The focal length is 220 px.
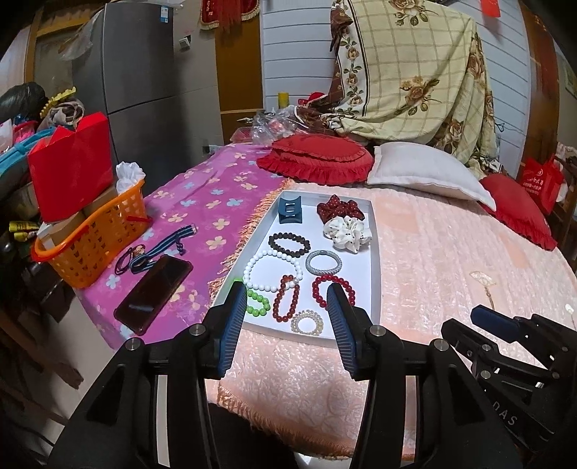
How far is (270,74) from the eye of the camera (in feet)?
3.66

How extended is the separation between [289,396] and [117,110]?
1.30 meters

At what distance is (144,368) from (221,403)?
199mm

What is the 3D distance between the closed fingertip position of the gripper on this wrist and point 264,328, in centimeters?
14.5

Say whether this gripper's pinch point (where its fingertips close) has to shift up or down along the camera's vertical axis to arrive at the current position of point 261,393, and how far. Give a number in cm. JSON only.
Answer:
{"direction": "down", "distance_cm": 13.9}

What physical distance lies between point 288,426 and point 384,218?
0.44 metres

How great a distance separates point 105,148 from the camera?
0.31m

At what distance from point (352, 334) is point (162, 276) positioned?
1.171ft

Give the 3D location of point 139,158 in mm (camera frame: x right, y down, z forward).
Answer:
(-841, -455, 1029)

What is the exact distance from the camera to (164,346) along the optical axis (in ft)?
0.23

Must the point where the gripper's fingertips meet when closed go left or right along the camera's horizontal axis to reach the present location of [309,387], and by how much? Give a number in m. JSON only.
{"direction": "right", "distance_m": 0.028}

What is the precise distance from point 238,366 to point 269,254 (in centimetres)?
19.8

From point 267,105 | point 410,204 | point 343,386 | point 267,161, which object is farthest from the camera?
point 267,105

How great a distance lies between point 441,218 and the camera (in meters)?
0.47

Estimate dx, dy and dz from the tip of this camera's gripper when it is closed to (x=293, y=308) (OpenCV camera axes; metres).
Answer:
(0.012, 0.062, 0.160)

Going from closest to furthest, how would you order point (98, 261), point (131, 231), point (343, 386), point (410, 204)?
1. point (343, 386)
2. point (98, 261)
3. point (131, 231)
4. point (410, 204)

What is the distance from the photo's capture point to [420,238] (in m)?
0.41

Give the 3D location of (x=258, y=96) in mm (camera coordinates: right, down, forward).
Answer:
(-166, -892, 1203)

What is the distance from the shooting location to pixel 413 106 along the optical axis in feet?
2.71

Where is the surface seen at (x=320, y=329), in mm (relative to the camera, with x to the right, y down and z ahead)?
(45, 118, 262)

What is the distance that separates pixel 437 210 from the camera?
500 mm

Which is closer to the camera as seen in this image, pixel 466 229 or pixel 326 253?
pixel 326 253

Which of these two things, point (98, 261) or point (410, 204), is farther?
point (410, 204)

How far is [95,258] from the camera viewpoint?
0.33 metres

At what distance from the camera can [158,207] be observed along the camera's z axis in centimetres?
54.5

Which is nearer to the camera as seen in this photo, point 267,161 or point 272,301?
point 272,301

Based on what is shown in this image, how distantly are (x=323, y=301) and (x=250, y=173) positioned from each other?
528 millimetres
